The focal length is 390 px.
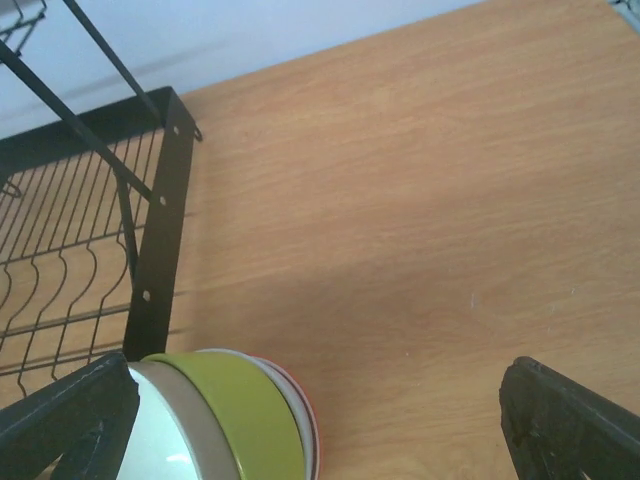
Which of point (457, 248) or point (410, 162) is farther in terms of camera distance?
point (410, 162)

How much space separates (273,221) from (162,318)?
0.428 feet

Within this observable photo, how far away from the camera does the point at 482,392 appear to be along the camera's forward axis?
25.1 cm

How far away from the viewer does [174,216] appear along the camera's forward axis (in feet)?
1.194

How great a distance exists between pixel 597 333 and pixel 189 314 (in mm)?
309

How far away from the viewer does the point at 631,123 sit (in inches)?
12.64

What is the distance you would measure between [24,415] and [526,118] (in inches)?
15.72

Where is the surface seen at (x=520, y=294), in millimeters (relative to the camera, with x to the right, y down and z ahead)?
(144, 41, 276)

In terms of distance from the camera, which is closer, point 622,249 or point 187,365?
point 187,365

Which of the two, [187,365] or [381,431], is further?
[381,431]

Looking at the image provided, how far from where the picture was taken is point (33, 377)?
36.1cm

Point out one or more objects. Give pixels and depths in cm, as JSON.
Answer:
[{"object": "cream bowl", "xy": [192, 420], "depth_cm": 14.7}, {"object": "plain white bowl", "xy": [150, 445], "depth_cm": 14.6}, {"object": "yellow-green bowl", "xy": [245, 410], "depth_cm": 16.7}]

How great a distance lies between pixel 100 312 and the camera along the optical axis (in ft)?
1.229

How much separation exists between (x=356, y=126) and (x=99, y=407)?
1.229 ft

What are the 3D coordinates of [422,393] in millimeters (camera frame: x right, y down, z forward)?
(70, 105, 262)

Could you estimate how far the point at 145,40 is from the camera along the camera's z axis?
1.559 ft

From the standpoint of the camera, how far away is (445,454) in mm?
240

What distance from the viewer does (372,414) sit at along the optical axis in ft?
0.864
